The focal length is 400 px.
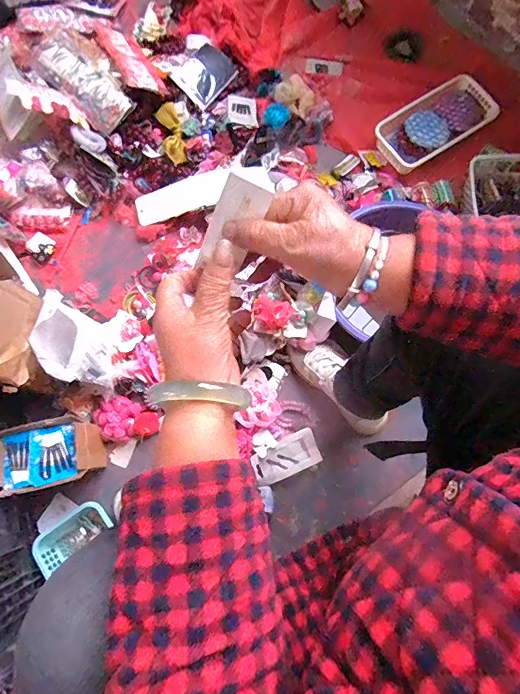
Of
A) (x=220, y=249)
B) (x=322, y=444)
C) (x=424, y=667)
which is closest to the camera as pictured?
(x=424, y=667)

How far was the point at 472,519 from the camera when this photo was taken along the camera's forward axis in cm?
19.8

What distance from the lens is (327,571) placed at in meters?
0.379

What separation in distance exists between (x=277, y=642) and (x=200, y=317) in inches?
8.53

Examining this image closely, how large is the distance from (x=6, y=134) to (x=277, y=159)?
0.565 m

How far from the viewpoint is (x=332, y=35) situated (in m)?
1.040

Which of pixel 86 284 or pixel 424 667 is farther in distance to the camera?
pixel 86 284

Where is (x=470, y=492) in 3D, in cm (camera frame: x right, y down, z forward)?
(11.3, 7.8, 21.6)

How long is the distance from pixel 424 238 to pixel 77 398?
69.3 centimetres

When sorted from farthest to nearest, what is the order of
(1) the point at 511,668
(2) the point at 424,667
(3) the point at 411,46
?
(3) the point at 411,46 → (2) the point at 424,667 → (1) the point at 511,668

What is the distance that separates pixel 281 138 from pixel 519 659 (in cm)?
94.2

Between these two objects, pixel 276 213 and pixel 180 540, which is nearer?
pixel 180 540

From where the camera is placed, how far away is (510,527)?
17.9cm

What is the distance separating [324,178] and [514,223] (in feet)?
2.282

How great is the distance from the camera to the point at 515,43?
98.0 centimetres

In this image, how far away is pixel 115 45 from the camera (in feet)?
2.863

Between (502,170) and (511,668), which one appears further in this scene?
(502,170)

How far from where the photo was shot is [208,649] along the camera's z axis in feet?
0.730

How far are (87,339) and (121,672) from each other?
1.690ft

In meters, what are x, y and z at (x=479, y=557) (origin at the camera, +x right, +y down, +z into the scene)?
(0.100, 0.096, 0.184)

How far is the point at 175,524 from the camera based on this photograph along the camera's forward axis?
0.240 metres

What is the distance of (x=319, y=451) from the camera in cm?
75.4

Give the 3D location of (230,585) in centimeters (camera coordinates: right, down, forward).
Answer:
(-1.8, 14.2, 24.0)
